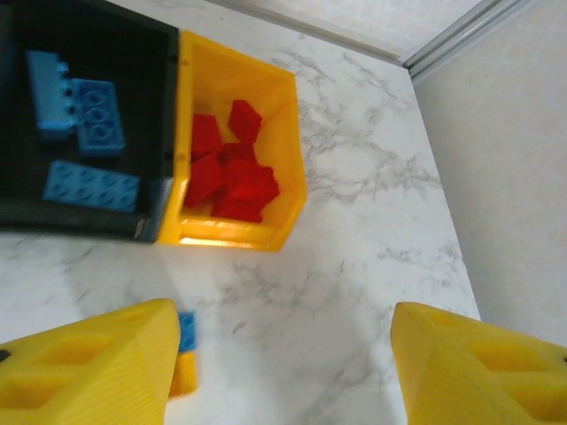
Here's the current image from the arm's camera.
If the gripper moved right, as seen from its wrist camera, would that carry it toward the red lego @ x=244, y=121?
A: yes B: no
B: no
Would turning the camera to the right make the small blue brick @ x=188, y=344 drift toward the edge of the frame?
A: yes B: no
A: yes
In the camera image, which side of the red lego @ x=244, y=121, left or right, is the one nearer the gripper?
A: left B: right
B: right
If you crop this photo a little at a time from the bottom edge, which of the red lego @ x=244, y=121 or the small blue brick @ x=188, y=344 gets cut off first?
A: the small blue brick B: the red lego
A: the small blue brick
